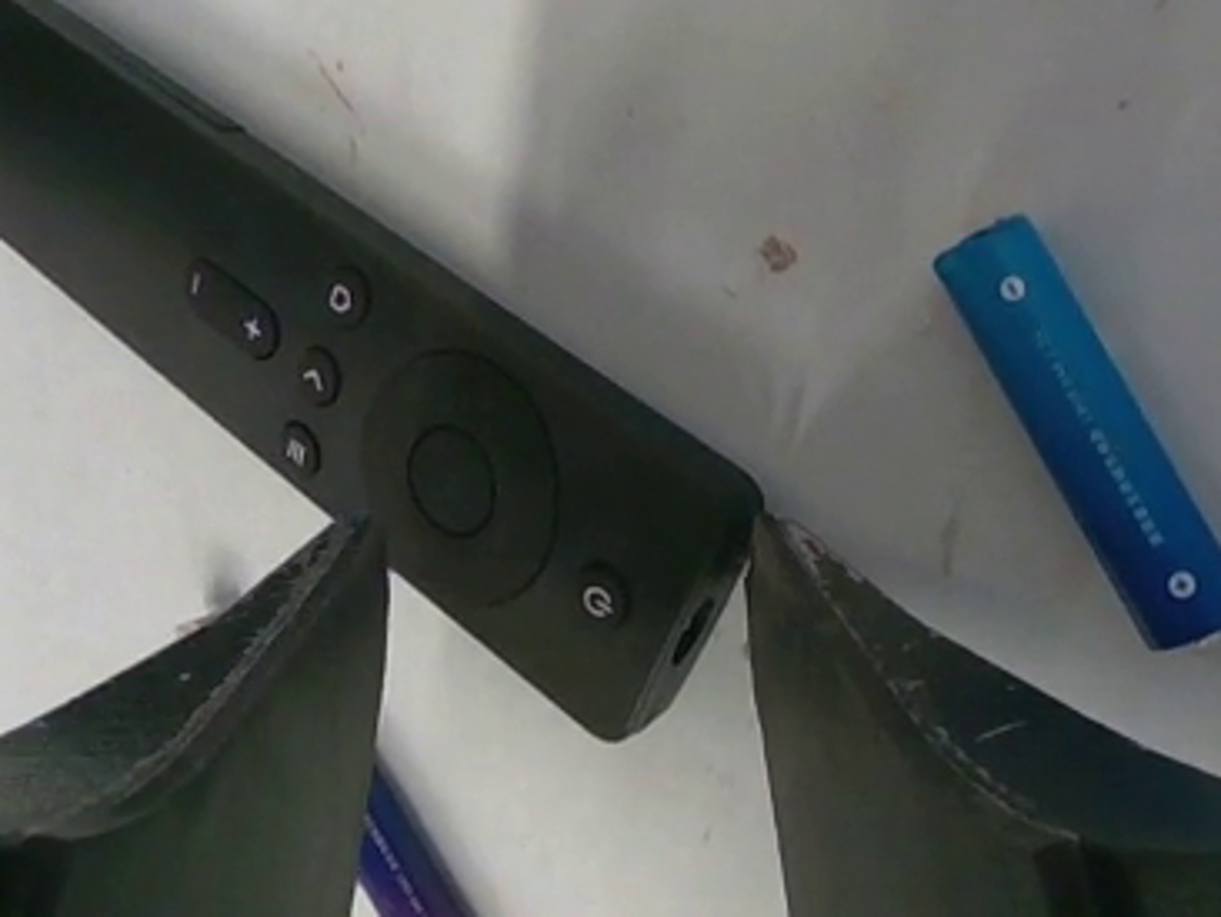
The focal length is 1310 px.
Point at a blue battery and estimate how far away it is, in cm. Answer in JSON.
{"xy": [1155, 548], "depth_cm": 12.0}
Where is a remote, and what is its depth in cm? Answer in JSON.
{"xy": [565, 521], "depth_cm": 15.4}
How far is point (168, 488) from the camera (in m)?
0.218
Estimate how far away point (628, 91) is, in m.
0.154
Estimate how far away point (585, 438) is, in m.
0.152
